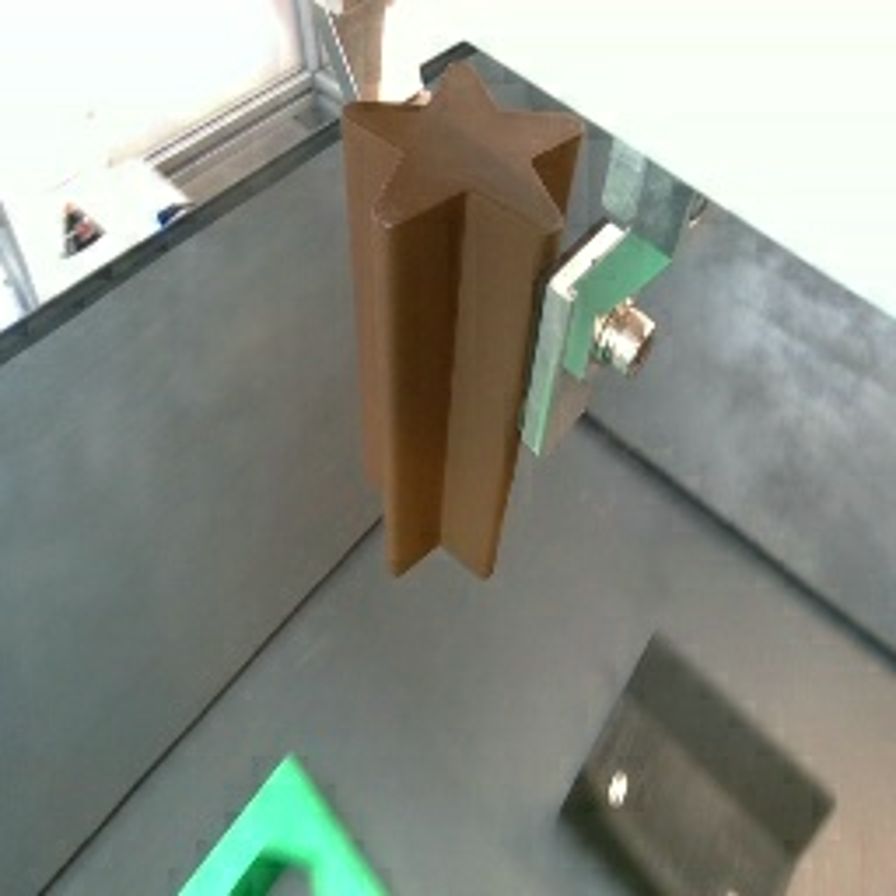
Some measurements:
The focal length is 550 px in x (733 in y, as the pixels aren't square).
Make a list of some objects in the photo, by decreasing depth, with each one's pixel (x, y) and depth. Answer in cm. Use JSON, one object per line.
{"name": "green plastic part", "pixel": [288, 824], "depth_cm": 30.4}
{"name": "green plastic part", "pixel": [635, 260], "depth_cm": 9.9}

